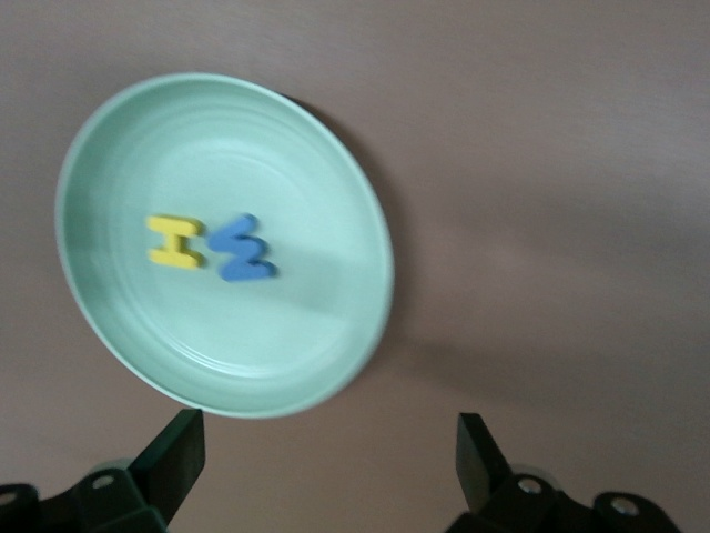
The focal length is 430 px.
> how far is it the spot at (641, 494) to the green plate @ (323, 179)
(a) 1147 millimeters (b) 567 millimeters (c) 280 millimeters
(c)
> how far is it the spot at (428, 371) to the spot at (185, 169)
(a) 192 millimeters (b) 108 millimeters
(a)
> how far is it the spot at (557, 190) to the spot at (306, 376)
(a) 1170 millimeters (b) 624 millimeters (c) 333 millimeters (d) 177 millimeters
(d)
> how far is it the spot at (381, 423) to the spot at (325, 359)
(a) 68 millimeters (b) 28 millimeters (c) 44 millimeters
(a)
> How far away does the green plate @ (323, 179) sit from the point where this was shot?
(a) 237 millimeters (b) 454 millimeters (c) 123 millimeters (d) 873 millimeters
(a)
